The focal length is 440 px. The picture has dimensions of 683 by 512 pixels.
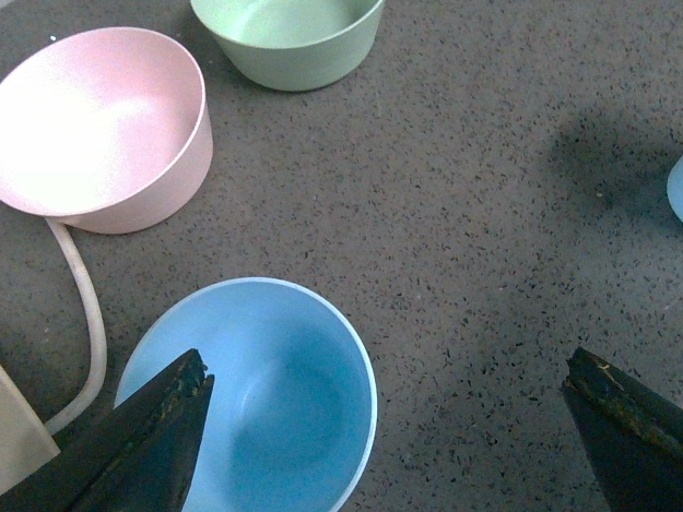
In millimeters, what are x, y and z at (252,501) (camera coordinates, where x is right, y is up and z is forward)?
(-37, -101, 177)

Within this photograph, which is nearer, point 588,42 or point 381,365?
point 381,365

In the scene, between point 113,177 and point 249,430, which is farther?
point 113,177

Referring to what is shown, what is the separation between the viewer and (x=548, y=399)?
19.7 cm

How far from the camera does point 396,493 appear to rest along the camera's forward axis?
18.6 centimetres

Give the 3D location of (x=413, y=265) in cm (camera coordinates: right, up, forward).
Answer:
(3.7, -0.5, 22.6)

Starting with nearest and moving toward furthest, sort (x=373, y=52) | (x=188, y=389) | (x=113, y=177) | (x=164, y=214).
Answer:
(x=188, y=389) < (x=164, y=214) < (x=113, y=177) < (x=373, y=52)

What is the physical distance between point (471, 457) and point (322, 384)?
0.073m

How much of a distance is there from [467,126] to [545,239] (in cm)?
8.1

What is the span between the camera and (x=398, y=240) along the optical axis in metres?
0.232

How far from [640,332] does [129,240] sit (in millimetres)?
267

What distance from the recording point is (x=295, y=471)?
7.54 inches

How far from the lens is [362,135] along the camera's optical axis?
0.850 ft

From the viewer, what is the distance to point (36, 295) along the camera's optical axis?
0.234 meters

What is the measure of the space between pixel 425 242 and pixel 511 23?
169 millimetres

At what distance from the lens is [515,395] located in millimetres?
198

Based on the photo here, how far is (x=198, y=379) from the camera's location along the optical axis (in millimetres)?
91

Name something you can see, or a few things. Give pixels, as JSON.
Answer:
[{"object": "white cable", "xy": [90, 312]}]
